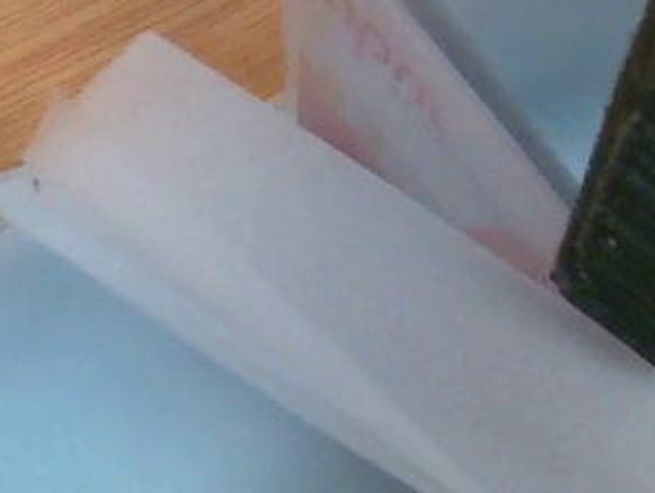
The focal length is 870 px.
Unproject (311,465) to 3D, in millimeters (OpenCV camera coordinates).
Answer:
(-2, 29, 113)

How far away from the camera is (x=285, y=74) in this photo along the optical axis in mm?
148

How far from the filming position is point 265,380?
0.102 m

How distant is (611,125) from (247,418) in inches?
2.57

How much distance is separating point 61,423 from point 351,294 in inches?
1.78

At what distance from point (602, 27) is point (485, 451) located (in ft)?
0.224

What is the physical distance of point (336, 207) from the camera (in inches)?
3.52

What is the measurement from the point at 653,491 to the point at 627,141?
3.5 cm

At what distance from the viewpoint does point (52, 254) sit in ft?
0.386

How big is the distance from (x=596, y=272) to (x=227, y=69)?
9.0cm

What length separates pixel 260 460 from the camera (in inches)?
4.38

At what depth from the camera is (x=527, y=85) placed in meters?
0.126

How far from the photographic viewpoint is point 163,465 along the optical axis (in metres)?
0.108

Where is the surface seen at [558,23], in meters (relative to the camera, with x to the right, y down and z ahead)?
(0.033, -0.031, 0.125)

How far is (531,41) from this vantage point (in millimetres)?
127

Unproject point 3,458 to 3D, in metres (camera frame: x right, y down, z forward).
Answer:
(-0.040, 0.026, 0.105)

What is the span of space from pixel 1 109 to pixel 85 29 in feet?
0.065

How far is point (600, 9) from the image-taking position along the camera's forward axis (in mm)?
123
